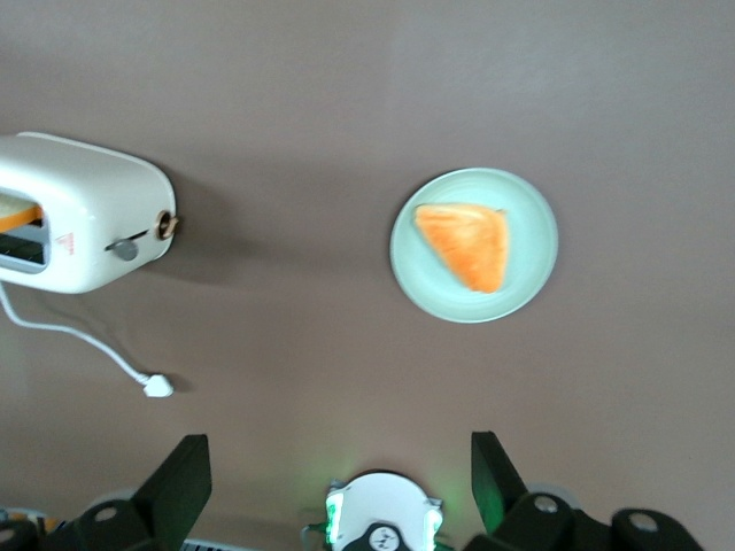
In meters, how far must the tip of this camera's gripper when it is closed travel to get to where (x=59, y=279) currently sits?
0.440

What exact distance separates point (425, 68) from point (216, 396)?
55.3 centimetres

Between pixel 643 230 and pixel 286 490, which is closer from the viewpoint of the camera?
pixel 643 230

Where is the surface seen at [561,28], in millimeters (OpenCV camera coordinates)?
(205, -270, 476)

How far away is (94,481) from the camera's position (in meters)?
0.773

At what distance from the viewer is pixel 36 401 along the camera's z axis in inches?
28.49

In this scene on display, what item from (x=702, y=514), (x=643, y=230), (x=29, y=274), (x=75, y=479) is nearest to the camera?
(x=29, y=274)

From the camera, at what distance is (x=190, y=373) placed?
67.5 centimetres

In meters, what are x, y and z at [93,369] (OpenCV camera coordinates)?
(-0.439, 0.146, 0.690)

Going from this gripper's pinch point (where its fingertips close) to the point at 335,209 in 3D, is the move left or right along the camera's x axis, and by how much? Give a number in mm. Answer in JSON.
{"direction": "left", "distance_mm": 37}

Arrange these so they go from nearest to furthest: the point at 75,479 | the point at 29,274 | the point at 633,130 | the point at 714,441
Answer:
the point at 29,274
the point at 633,130
the point at 714,441
the point at 75,479

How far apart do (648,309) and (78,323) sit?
2.658 ft

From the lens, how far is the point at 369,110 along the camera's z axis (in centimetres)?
52.3

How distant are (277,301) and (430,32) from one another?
0.387 metres

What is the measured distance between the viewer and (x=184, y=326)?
0.648 m

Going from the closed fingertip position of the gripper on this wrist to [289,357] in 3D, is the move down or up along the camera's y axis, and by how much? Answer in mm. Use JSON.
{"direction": "down", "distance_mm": 66}

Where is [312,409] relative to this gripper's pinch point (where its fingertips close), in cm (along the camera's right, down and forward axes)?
(-8.1, 15.0, 52.2)

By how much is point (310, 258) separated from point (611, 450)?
52.5 cm

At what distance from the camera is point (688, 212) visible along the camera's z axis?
52.9 centimetres

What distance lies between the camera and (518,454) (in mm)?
669

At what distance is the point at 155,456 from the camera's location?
2.427 ft

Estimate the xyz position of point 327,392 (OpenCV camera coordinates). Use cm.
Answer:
(-6.7, 17.3, 66.3)

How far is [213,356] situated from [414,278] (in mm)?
326

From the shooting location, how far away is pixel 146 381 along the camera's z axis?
668mm

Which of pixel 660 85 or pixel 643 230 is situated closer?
pixel 660 85

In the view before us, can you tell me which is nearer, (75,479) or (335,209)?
(335,209)

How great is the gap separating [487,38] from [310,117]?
0.719 ft
